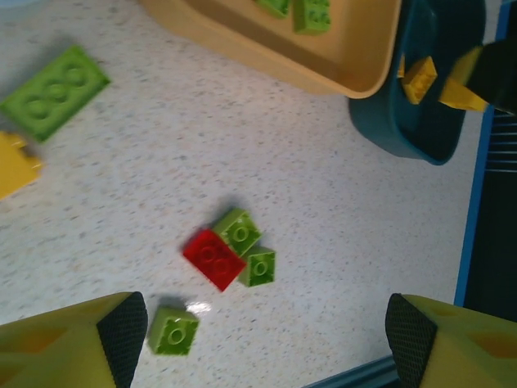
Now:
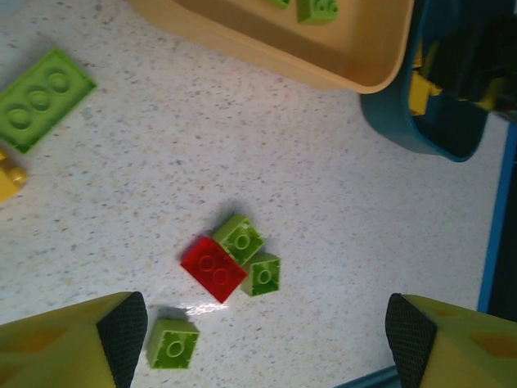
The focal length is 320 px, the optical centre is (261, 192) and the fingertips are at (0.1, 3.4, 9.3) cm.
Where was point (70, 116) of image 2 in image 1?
[84, 109]
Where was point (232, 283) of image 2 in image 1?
[231, 273]
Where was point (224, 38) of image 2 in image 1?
[229, 41]
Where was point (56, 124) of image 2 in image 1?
[70, 117]
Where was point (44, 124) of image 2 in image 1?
[60, 115]
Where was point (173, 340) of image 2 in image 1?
[174, 327]
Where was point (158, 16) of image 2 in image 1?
[168, 19]
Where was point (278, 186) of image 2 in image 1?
[273, 183]
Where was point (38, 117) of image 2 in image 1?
[55, 109]
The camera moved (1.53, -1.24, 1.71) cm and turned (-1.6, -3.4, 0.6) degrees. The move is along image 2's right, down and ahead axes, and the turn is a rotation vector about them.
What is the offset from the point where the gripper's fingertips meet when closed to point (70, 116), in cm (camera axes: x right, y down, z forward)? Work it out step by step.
In image 1: (84, 109)
Lens distortion: small
With the camera's turn undone = (84, 109) rotated by (1.6, 3.4, -0.6) degrees = (106, 104)
Shift in x = 106 - 70 = 36 px
Pixels from centre = 106 - 261 = -155 px
Depth = (focal length * move right - pixels from centre * move ahead) / shift = (320 * 1.53 - (-155) * 1.71) / 36 = (489.6 - (-265.05)) / 36 = 754.65 / 36 = 21.0 cm
Right of the camera ~ -12.7 cm
Down from the camera ~ -5.1 cm
From the fingertips = (right, down, depth) - fingertips = (-12.7, -5.1, 21.0) - (0.1, 3.4, 9.3) = (-12.8, -8.5, 11.7) cm
Is that point where the fingertips would close? no
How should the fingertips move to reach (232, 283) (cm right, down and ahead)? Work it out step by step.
In image 1: (231, 273)
Lens distortion: small
With the camera's turn undone = (231, 273) rotated by (1.6, 3.4, -0.6) degrees = (251, 263)
Shift in y = 263 - 283 = -20 px
Pixels from centre = 263 - 192 = 71 px
Depth = (focal length * move down - pixels from centre * move ahead) / shift = (320 * (-1.24) - 71 * 1.71) / (-20) = (-396.8 - 121.41) / (-20) = -518.21 / (-20) = 25.9 cm
Right of the camera = (x - centre x) * depth / focal length = (232 - 261) * 25.9 / 320 = -2.3 cm
Down from the camera = (y - centre y) * depth / focal length = (283 - 192) * 25.9 / 320 = 7.4 cm
From the fingertips = (right, down, depth) - fingertips = (-2.3, 7.4, 25.9) - (0.1, 3.4, 9.3) = (-2.4, 4.0, 16.6) cm
Is that point where the fingertips would close? no
